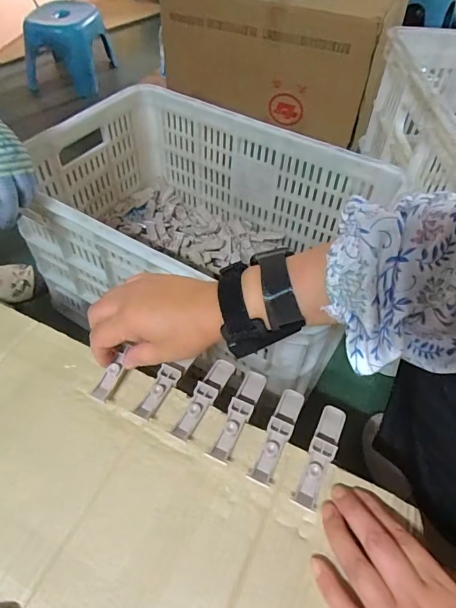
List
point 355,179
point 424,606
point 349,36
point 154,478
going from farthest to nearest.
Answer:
1. point 349,36
2. point 355,179
3. point 154,478
4. point 424,606

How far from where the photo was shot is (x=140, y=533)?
308 millimetres

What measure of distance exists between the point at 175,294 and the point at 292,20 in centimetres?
99.0

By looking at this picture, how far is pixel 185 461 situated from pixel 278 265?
0.181 meters

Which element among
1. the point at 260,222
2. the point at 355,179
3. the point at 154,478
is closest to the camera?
the point at 154,478

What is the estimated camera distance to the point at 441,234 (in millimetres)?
259

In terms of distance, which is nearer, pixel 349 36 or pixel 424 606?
pixel 424 606

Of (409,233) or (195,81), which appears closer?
(409,233)

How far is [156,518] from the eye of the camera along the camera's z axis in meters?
0.316

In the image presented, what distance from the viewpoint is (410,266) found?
0.265 metres

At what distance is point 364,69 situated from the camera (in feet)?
3.479

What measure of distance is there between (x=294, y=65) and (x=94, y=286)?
2.777ft

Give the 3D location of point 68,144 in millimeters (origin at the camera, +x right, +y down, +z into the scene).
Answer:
(-266, -266, 684)

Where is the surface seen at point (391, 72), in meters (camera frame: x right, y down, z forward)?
(0.283, -0.402, 0.711)

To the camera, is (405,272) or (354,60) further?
(354,60)

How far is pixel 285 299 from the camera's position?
0.315 m

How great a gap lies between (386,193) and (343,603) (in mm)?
549

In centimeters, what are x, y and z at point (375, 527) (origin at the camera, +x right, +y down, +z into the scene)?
(10.4, 15.8, 29.1)

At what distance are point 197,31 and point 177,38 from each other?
7.6 cm

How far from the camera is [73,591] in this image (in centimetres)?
28.5

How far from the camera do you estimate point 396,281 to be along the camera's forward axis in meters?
0.268

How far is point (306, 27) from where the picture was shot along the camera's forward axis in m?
1.015

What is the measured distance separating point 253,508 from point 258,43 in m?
1.142
